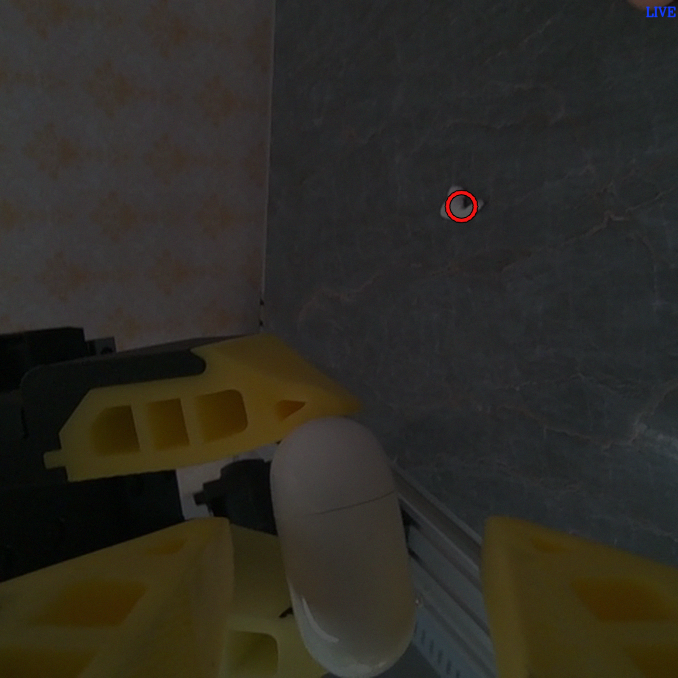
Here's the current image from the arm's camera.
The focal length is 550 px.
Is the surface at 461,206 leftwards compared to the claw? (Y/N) N
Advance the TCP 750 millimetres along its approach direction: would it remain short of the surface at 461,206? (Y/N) N
